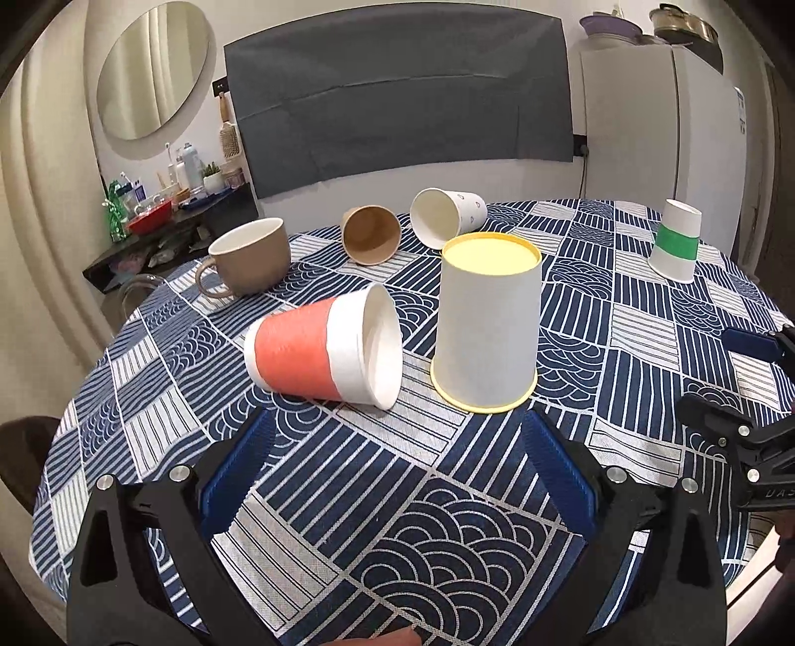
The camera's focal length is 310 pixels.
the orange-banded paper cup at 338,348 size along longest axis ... 10.6 cm
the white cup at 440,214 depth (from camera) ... 35.4 cm
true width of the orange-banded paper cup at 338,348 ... 6.0 cm
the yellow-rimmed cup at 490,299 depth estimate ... 14.2 cm
